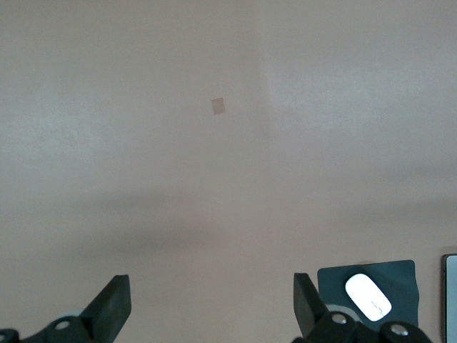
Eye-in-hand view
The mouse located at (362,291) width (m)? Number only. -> 0.056
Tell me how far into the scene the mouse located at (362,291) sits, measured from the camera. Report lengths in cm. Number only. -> 56.7
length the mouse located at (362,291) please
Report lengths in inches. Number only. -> 4.2
